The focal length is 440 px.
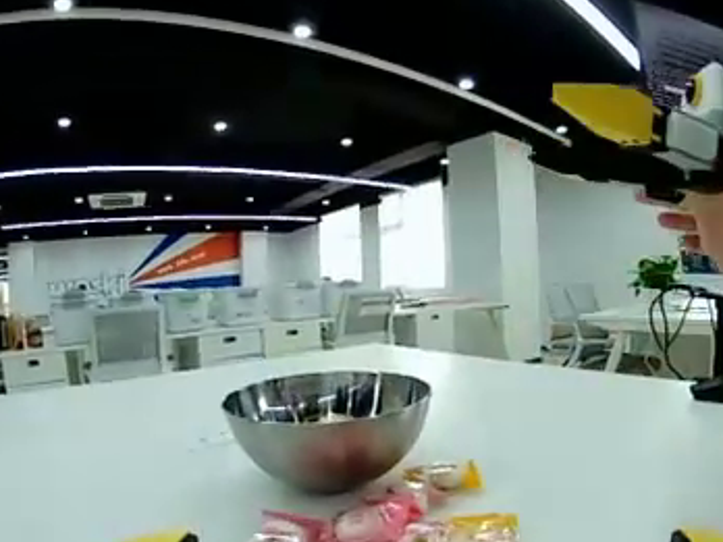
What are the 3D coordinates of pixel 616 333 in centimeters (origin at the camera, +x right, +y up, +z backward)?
(135.4, -30.8, -204.7)

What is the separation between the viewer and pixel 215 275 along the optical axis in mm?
6595

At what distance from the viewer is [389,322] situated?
304.2 centimetres

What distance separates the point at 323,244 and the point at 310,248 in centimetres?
20.1

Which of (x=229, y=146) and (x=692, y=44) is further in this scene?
(x=229, y=146)

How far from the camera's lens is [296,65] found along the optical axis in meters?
3.446

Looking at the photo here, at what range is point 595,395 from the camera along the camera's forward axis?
0.611m

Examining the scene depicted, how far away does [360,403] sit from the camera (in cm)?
45.6

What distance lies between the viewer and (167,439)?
528 mm

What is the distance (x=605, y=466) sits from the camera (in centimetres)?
35.4

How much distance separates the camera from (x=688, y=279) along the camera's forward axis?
28.72 inches

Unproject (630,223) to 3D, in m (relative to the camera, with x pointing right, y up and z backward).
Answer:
(2.988, 0.630, -4.271)

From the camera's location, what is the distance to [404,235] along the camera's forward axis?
593.7cm

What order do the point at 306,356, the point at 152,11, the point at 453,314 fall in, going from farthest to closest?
the point at 453,314
the point at 152,11
the point at 306,356

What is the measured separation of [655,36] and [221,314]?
2.391m

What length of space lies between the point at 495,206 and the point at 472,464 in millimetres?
4239

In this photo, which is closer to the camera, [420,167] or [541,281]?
[541,281]

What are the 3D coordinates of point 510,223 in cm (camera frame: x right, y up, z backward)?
(152.3, 52.1, -436.5)

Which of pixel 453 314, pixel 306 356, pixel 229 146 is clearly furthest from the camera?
pixel 229 146

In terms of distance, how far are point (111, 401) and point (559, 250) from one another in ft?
16.979

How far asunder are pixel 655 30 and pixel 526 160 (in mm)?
4226

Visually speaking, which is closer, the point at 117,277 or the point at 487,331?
the point at 487,331

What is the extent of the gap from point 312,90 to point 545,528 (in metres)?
4.147
